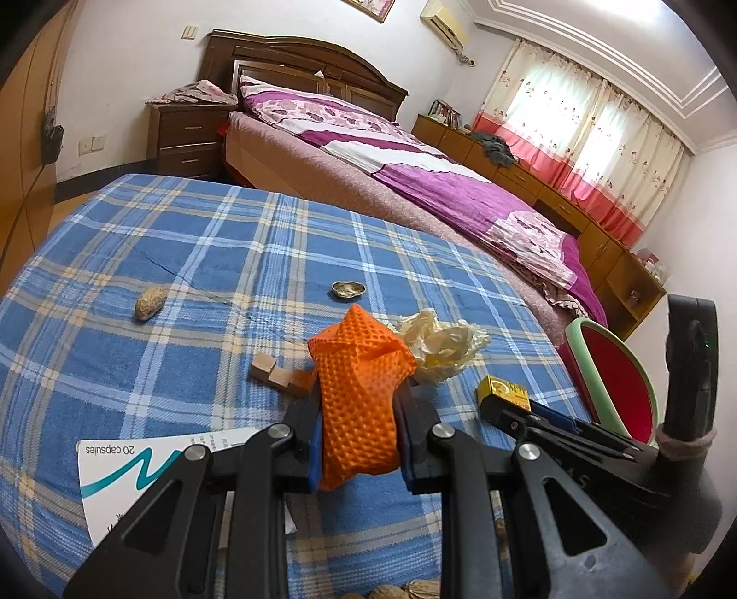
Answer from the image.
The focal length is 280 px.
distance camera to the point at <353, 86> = 186.8 centimetres
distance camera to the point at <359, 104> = 204.7 centimetres
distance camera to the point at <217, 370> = 13.7 centimetres
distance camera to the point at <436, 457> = 7.1 centimetres
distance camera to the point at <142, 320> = 13.3 centimetres
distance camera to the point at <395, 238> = 34.4 centimetres
